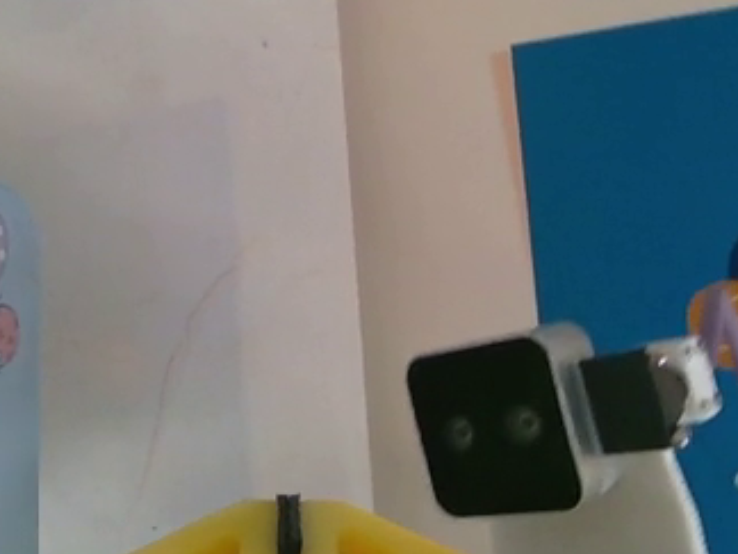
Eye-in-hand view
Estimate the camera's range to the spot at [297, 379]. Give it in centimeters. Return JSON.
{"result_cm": 55.5}

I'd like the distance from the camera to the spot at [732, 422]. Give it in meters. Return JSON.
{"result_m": 0.661}

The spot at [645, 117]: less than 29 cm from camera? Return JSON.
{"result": false}

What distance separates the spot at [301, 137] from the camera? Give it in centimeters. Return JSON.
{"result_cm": 60.3}

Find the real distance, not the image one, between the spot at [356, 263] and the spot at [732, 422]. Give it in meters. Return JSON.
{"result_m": 0.297}

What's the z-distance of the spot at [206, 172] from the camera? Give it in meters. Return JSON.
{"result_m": 0.459}

